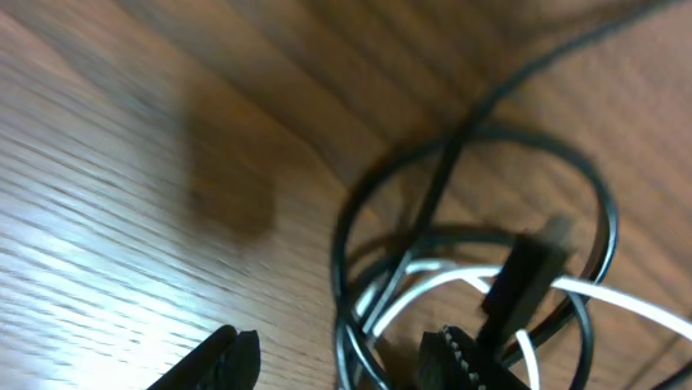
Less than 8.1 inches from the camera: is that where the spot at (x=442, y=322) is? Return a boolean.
true
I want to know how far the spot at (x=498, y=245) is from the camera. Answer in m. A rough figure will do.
around 0.15 metres
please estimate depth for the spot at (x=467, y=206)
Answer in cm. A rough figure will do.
around 14 centimetres
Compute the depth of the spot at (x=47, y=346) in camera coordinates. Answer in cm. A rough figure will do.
around 11 centimetres
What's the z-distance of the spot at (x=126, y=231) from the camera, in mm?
around 109 millimetres
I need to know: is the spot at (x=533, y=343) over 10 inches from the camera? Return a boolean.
false
